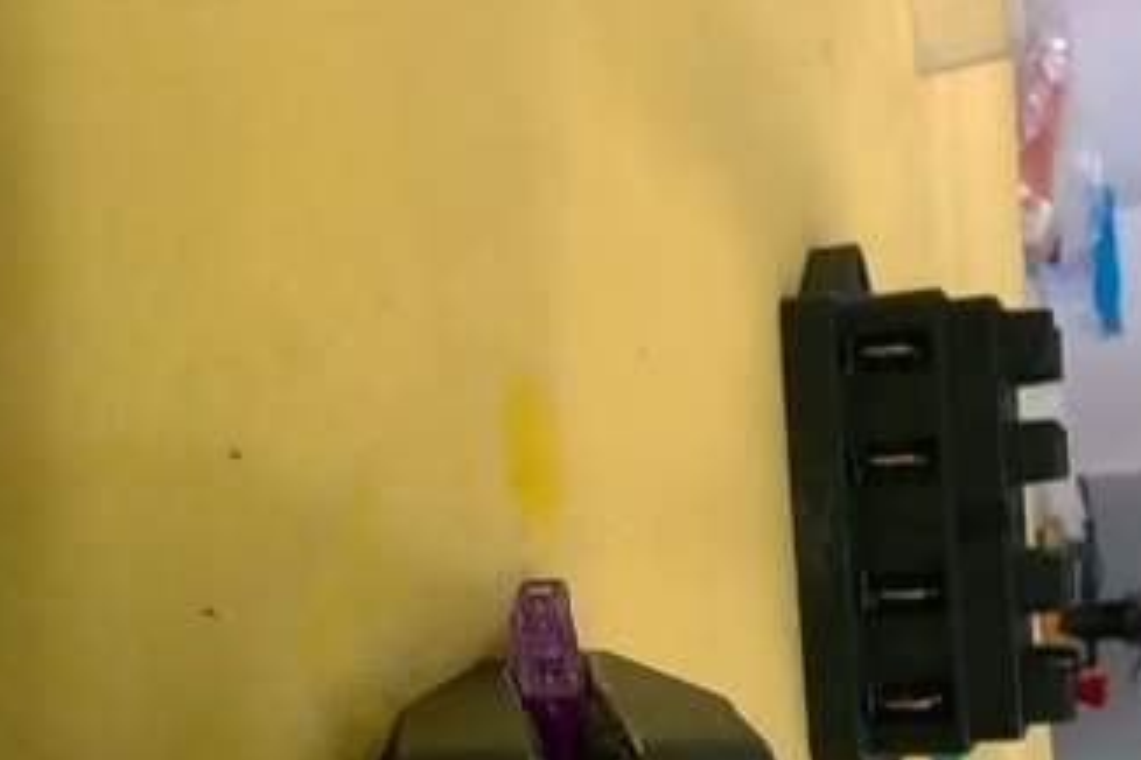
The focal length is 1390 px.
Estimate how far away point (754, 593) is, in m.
0.18
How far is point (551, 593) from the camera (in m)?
0.10
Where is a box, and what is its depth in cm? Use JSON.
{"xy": [918, 565], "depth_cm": 18.7}
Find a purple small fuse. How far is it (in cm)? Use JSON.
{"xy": [540, 639], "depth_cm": 9.9}
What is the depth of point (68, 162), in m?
0.08
